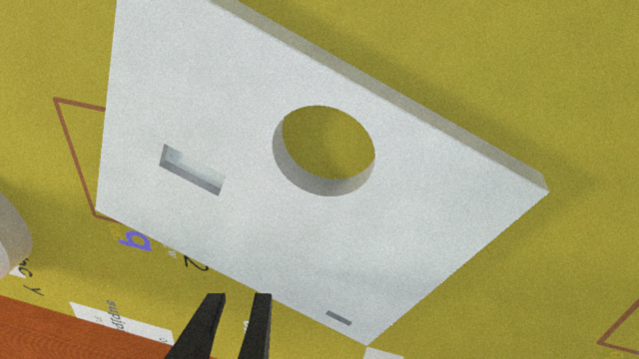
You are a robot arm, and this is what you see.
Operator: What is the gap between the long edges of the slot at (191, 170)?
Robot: 13 mm
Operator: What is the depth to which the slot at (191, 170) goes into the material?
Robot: 5 mm
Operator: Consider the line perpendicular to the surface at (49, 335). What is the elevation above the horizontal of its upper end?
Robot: 0°
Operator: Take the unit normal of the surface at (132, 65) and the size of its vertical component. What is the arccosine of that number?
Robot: 0°
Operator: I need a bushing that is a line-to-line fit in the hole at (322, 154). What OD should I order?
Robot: 39 mm
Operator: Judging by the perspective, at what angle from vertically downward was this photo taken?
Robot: 38°
